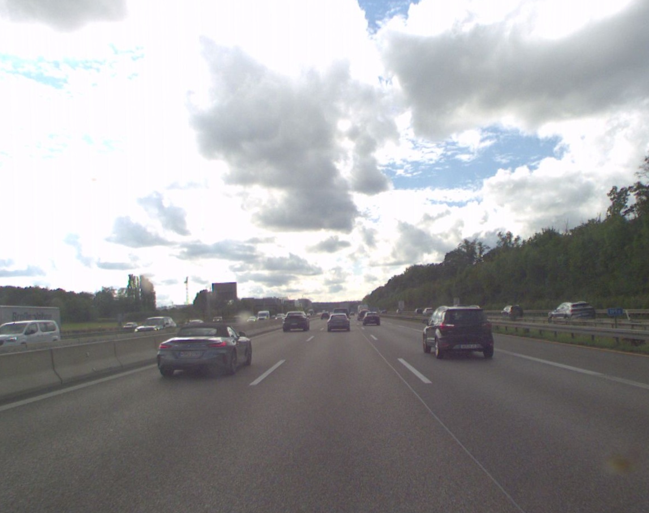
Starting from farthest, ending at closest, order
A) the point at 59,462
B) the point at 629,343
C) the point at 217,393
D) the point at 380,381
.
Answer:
1. the point at 629,343
2. the point at 380,381
3. the point at 217,393
4. the point at 59,462

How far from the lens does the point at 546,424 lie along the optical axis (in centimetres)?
689

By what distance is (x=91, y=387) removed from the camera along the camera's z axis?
11714mm

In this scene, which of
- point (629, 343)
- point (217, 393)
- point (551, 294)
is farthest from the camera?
point (551, 294)

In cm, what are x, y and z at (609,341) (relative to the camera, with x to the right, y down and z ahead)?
(1077, 320, 2029)

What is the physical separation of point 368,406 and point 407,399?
0.91m

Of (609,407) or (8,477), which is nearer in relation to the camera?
(8,477)

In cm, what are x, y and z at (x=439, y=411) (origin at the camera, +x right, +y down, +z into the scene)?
(172, 229, 796)

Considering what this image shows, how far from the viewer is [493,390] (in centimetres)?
985

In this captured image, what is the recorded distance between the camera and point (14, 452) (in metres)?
6.16

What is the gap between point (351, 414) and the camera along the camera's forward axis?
784cm

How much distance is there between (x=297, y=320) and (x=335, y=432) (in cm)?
3664

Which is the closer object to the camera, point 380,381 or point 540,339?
point 380,381

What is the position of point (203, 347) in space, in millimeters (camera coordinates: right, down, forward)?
(-2550, 1931, 11582)

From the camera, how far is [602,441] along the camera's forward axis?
5.90 meters

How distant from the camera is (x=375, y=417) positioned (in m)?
7.70

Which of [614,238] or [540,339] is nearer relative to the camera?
[540,339]

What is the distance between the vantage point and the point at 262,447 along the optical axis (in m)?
6.08

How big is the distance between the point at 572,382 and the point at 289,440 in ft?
22.5

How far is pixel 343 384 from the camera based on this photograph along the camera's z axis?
37.1ft

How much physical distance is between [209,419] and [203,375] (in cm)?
375

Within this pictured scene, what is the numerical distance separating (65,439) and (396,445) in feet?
13.5

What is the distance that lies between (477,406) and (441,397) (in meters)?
1.01
